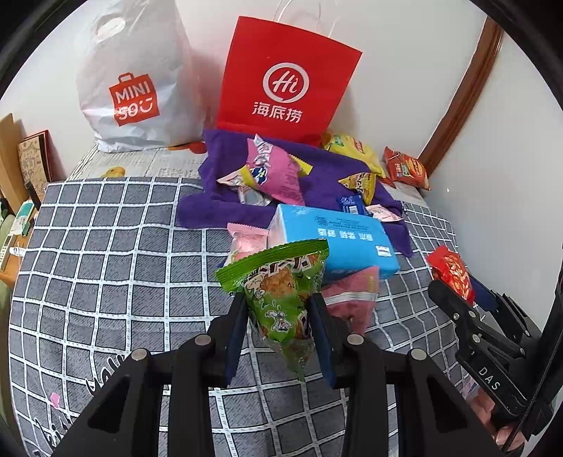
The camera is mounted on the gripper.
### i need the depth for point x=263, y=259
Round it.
12 centimetres

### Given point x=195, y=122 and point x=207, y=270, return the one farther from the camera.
point x=195, y=122

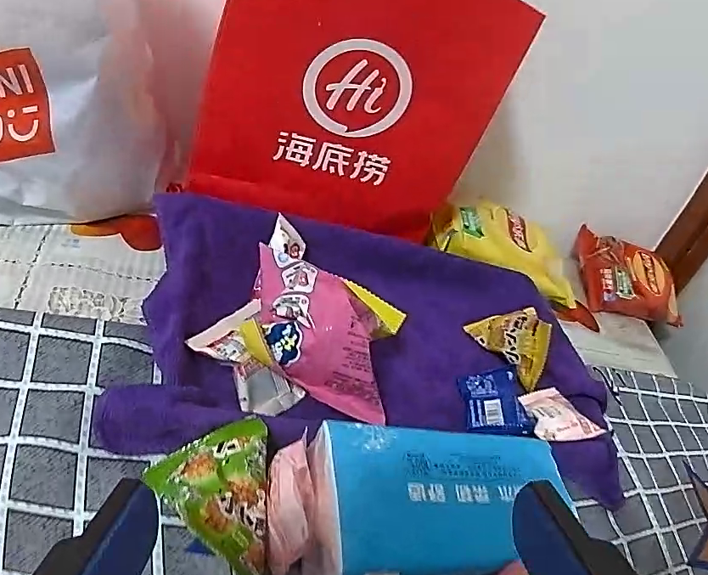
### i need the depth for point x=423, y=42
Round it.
37 centimetres

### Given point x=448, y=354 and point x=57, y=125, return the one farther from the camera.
point x=448, y=354

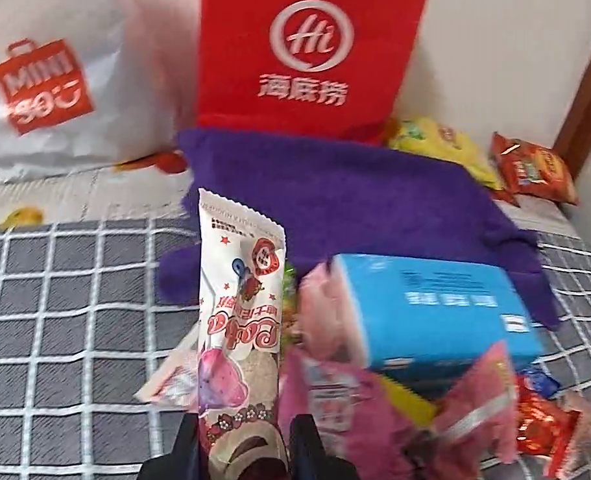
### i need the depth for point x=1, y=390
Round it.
19 centimetres

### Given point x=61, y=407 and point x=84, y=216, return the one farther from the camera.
point x=84, y=216

